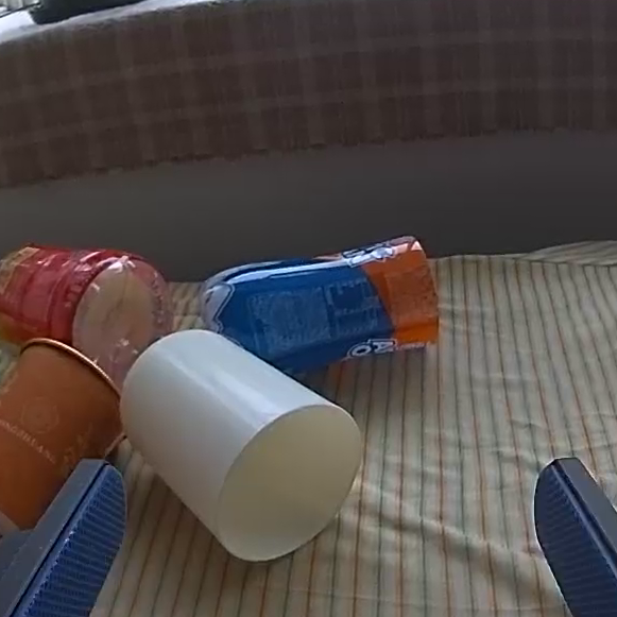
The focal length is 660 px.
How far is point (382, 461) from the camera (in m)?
0.303
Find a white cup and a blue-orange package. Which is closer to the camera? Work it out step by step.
White cup: pixel (238, 442), depth ≈ 22.5 cm
Blue-orange package: pixel (328, 308), depth ≈ 33.4 cm
Comparison: 22.5 < 33.4
Answer: white cup
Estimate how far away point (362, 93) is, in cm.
49.6
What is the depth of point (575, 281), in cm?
40.6
